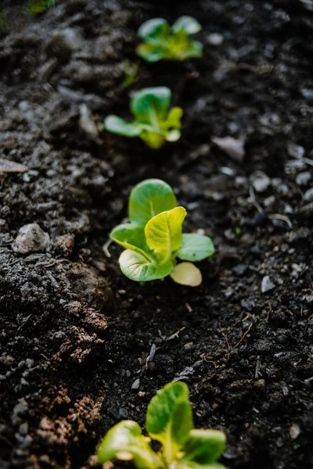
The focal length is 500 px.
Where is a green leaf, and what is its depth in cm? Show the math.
Location: (170, 418)
Edge pixels: (168, 463), (172, 383)
Size in the image = √((172 − 168)² + (463 − 383)²) = 80 px
True size ≈ 3.7 cm
Depth = focal length × true size / size in the image = 500 × 3.7 / 80 = 23.1 cm
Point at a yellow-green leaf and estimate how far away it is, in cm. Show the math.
Location: (165, 233)
Edge pixels: (157, 256), (176, 207)
Size in the image = √((176 − 157)² + (256 − 207)²) = 53 px
True size ≈ 3.0 cm
Depth = focal length × true size / size in the image = 500 × 3.0 / 53 = 28.3 cm
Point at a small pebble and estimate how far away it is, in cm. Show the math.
Location: (30, 239)
Edge pixels: (12, 246), (47, 234)
Size in the image = √((47 − 12)² + (246 − 234)²) = 37 px
True size ≈ 2.2 cm
Depth = focal length × true size / size in the image = 500 × 2.2 / 37 = 29.7 cm
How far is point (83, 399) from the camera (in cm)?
25.5
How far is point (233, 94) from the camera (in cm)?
39.5
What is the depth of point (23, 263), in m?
0.277
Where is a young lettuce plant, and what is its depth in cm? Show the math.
Location: (159, 238)
Edge pixels: (134, 186), (181, 284)
Size in the image = √((181 − 134)² + (284 − 186)²) = 109 px
True size ≈ 6.5 cm
Depth = focal length × true size / size in the image = 500 × 6.5 / 109 = 29.8 cm
